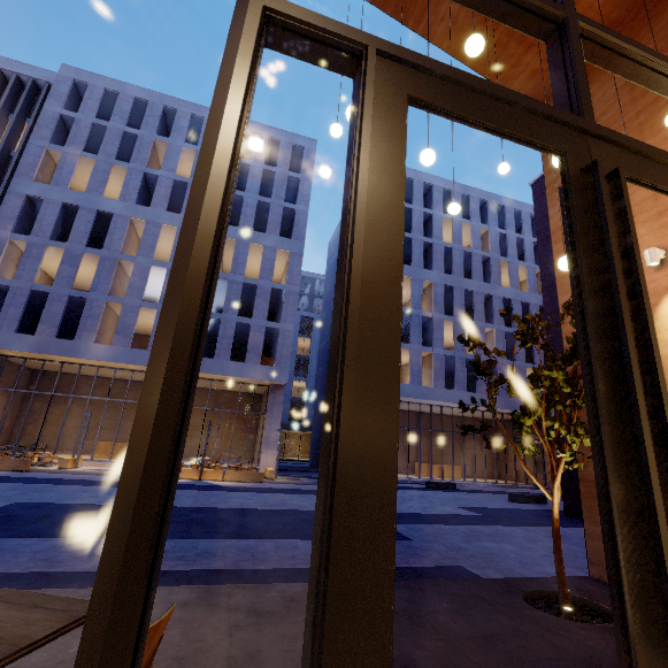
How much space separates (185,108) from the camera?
28870mm

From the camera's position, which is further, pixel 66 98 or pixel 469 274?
pixel 469 274

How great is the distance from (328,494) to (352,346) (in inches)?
20.2

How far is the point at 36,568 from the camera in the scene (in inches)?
226

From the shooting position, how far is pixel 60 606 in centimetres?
194

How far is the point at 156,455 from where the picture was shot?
111cm

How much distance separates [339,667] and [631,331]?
71.4 inches

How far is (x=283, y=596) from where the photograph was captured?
4235 mm

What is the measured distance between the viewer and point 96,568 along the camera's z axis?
5.88m

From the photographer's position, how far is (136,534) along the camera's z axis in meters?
1.05

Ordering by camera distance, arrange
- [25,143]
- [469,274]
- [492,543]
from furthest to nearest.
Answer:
1. [469,274]
2. [25,143]
3. [492,543]

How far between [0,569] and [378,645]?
7.12 m

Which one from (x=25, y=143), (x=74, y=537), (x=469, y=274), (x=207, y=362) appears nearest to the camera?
(x=74, y=537)

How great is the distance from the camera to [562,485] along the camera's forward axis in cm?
1551

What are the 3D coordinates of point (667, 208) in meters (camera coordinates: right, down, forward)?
(5.06, -1.90, 5.37)

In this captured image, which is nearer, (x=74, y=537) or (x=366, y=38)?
(x=366, y=38)

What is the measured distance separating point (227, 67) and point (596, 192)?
205 cm

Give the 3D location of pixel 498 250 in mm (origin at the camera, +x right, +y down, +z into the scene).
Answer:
(15448, -7878, 33839)

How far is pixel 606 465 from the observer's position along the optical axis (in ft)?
5.20

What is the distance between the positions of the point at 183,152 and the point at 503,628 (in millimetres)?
32993

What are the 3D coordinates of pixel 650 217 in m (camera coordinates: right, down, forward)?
(5.00, -1.83, 5.60)

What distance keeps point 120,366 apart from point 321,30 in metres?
26.4

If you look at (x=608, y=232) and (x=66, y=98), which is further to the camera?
(x=66, y=98)
